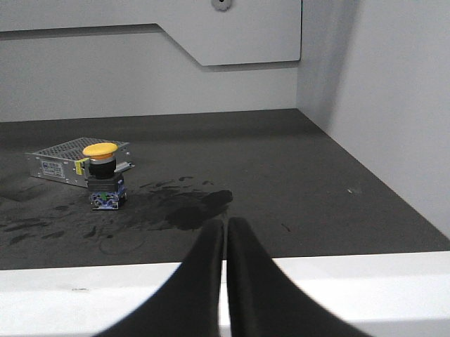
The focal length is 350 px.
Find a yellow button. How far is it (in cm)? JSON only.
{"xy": [100, 150], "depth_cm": 40.1}
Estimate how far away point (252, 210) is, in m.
0.401
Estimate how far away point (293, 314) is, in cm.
6.5
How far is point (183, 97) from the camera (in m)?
0.972
